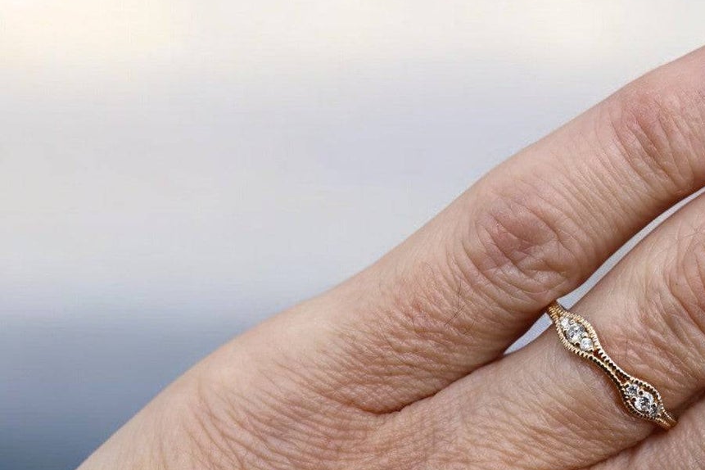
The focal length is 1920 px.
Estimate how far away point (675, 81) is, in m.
0.214
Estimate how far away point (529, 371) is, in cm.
21.6
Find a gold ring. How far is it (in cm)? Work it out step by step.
Position in the image: (597, 355)
Endpoints: (549, 306), (670, 427)
Apparent size = √((670 − 549)² + (427 − 306)²) = 171 px
Actual size ≈ 1.9 cm
Distance = focal length × actual size ÷ apparent size = 1920 × 1.9 ÷ 171 = 21.3 cm
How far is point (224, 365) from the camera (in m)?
0.226
